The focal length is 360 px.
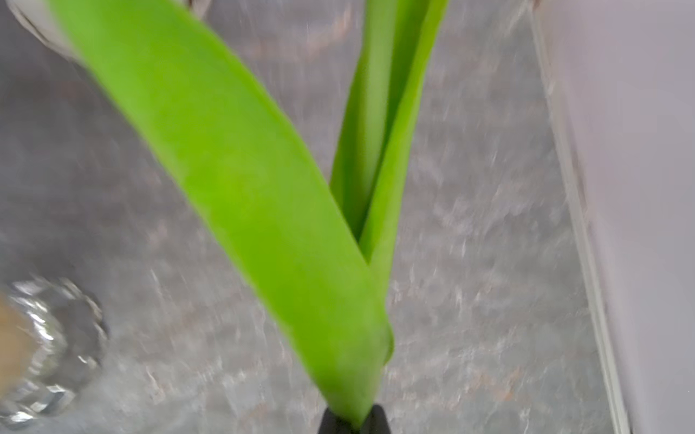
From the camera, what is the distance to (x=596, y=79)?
1.400 feet

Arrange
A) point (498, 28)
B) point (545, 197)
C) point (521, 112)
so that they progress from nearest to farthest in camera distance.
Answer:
1. point (545, 197)
2. point (521, 112)
3. point (498, 28)

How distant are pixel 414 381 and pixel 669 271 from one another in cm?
25.9

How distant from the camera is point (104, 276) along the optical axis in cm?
27.6

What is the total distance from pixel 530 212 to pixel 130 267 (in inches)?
14.13

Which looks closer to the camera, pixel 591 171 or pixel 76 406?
pixel 76 406

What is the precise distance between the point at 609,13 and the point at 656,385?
1.214 feet

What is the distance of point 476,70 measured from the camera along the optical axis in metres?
0.397

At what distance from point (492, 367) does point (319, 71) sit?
0.983 feet

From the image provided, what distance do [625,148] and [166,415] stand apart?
487mm

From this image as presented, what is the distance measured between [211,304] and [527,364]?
27.1 centimetres

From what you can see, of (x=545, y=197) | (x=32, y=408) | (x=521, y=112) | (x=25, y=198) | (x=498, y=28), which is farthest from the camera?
(x=498, y=28)

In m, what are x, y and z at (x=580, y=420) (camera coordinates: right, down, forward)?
(0.201, 0.163, 0.310)

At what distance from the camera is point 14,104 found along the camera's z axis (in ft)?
0.989

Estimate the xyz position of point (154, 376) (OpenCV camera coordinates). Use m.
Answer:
(-0.141, 0.108, 0.263)

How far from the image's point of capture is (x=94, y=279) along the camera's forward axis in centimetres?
27.5

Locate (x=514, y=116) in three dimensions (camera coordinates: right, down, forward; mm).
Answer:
(177, -99, 389)

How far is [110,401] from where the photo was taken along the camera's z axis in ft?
0.835

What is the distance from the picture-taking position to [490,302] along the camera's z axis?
1.067 ft

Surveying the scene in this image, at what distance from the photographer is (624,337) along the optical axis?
341 mm

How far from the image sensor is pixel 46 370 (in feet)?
0.826

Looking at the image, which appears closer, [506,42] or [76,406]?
[76,406]
